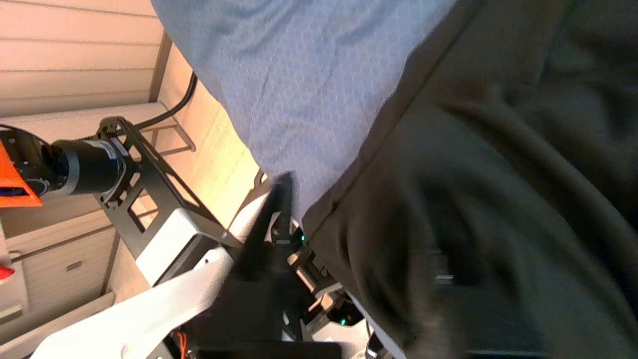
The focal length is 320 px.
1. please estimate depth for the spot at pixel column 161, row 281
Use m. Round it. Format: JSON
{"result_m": 0.50}
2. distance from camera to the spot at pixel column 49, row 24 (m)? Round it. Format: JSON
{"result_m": 1.07}
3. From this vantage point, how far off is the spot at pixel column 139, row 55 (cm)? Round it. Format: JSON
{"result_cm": 135}
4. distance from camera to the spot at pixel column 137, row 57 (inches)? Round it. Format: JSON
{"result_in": 53}
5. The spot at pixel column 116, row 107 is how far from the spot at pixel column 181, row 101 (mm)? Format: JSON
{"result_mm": 306}
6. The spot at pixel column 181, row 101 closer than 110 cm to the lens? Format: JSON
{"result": false}
